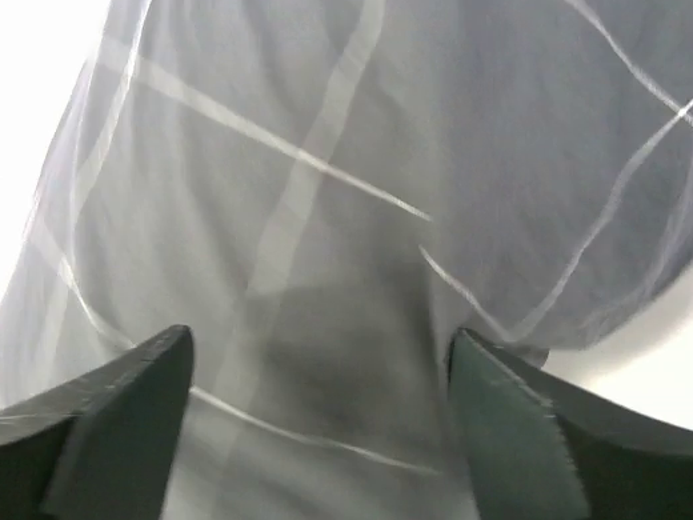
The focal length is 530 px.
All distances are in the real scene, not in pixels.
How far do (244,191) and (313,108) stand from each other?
3.4 cm

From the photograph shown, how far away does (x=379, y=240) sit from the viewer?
6.29 inches

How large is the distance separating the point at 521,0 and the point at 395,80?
0.042 meters

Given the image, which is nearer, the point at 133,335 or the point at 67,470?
the point at 67,470

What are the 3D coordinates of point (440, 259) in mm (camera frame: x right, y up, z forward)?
(28, 0, 157)

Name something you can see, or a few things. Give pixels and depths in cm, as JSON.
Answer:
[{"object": "checked cloth", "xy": [363, 146], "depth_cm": 15.9}]

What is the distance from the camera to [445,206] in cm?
15.5

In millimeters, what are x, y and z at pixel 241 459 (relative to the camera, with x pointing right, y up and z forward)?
(-35, -66, 172)

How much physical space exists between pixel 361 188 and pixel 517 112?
50 mm

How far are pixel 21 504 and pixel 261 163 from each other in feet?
0.399

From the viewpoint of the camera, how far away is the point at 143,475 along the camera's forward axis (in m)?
0.107

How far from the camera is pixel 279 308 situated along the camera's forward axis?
0.548 feet

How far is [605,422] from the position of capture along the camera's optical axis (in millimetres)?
79

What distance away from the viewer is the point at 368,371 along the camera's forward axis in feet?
0.542

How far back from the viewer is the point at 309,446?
0.554 feet

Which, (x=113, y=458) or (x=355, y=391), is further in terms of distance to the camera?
(x=355, y=391)

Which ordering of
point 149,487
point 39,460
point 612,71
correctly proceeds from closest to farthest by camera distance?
1. point 39,460
2. point 149,487
3. point 612,71

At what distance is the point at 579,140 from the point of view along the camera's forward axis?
0.156m
